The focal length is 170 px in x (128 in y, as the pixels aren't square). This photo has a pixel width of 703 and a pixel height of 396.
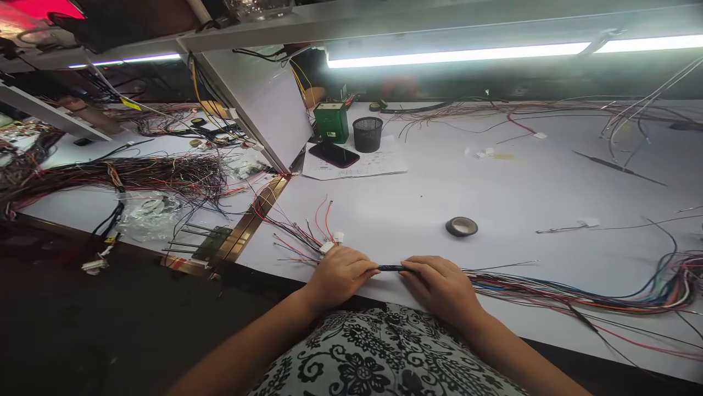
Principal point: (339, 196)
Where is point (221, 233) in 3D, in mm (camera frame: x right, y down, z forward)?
(-291, 123, 430)

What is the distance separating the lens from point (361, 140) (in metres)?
0.538

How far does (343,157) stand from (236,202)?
0.415 metres

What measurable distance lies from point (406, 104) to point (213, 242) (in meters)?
0.871

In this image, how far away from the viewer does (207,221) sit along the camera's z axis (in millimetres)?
451

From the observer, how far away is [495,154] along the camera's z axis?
0.480 m

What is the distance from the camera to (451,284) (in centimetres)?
24.4

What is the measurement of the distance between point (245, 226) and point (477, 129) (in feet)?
2.562

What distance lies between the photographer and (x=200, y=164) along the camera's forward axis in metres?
0.560

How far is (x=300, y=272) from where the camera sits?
34.9 cm

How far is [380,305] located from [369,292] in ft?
0.116

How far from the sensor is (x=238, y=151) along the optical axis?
2.001 ft

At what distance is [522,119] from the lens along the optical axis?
550 millimetres

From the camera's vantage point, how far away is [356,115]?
2.257 feet

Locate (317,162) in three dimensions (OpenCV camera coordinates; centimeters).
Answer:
(-7.0, -14.0, 54.1)

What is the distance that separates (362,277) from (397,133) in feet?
1.902

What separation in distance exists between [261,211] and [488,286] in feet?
1.662

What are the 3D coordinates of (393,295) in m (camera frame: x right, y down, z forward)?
(0.096, 0.231, 0.306)
